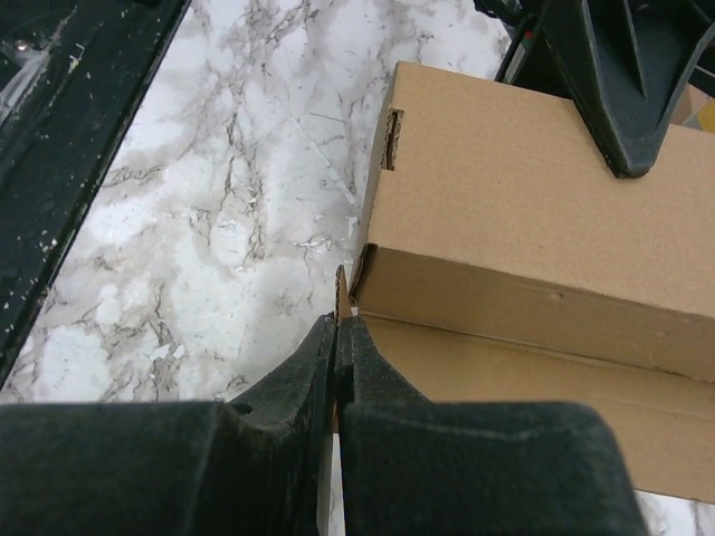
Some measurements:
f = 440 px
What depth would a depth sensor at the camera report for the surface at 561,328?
Looks like 155 mm.
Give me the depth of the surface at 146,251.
The depth is 291 mm.
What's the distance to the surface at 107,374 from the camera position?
The depth is 259 mm.
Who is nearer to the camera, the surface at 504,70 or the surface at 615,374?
Looks like the surface at 615,374.
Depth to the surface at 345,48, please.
It's roughly 408 mm from the lens.
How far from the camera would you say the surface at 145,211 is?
That's 300 mm.
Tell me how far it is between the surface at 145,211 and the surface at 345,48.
Best guess: 239 mm.
